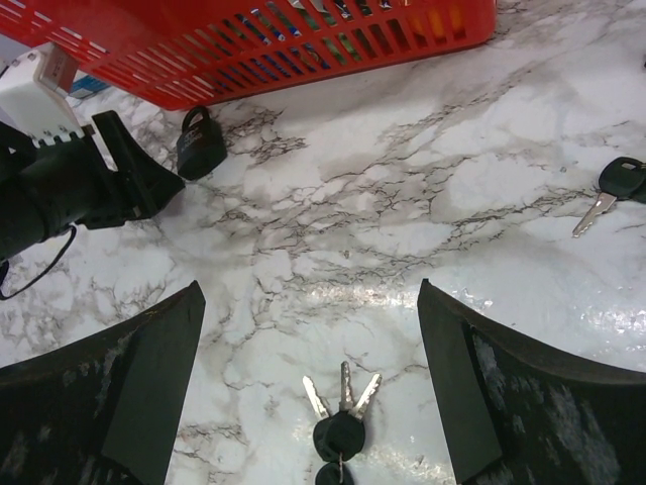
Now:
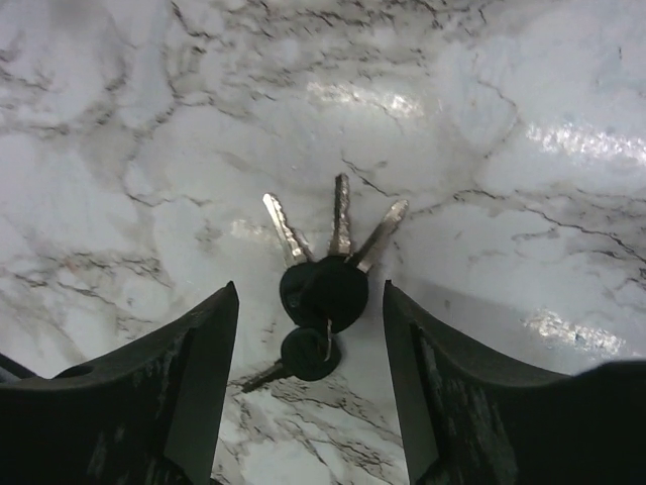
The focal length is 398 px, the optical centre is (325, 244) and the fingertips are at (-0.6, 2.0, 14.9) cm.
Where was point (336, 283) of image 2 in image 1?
[343, 427]
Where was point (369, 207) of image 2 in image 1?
[361, 379]
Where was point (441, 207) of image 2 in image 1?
[399, 376]
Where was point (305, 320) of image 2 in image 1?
[329, 457]
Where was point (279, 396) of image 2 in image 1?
out of view
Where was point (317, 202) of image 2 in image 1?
[333, 379]
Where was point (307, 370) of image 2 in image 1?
out of view
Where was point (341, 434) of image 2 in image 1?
out of view
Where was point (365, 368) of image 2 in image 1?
out of view
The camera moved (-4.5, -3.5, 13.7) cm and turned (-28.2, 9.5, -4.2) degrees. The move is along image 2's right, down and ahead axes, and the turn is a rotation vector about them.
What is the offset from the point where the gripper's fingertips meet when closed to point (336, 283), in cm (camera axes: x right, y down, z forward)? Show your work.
In image 1: (343, 427)
Lens distortion: small
With the camera's turn undone = (343, 427) rotated by (28.2, -9.5, 4.2) degrees = (271, 218)
Parallax in x = 271 − 336 = -65 px
Pixels from centre = 271 − 325 = -54 px
Depth = (focal length × move right − pixels from centre × move ahead) / parallax = (398 × (-4.5) − (-54) × 13.7) / (-65) = (-1791 − (-739.8)) / (-65) = -1051.2 / (-65) = 16.2 cm
Right of the camera = (x − centre x) × depth / focal length = (336 − 325) × 16.2 / 398 = 0.4 cm
Down from the camera = (y − centre y) × depth / focal length = (283 − 244) × 16.2 / 398 = 1.6 cm
Offset = (right, down, depth) − fingertips = (0.4, 1.6, 16.2) − (-0.6, 2.0, 14.9) = (1.0, -0.4, 1.3) cm
Between the fingers? maybe
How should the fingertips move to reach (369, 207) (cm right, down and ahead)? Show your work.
In image 1: (361, 379)
Lens distortion: small
With the camera's turn undone = (361, 379) rotated by (28.2, -9.5, 4.2) degrees = (291, 177)
Parallax in x = 291 − 369 = -78 px
Pixels from centre = 291 − 325 = -34 px
Depth = (focal length × move right − pixels from centre × move ahead) / parallax = (398 × (-4.5) − (-34) × 13.7) / (-78) = (-1791 − (-465.8)) / (-78) = -1325.2 / (-78) = 17.0 cm
Right of the camera = (x − centre x) × depth / focal length = (369 − 325) × 17.0 / 398 = 1.9 cm
Down from the camera = (y − centre y) × depth / focal length = (207 − 244) × 17.0 / 398 = -1.6 cm
Offset = (right, down, depth) − fingertips = (1.9, -1.6, 17.0) − (-0.6, 2.0, 14.9) = (2.5, -3.6, 2.1) cm
Between the fingers? no
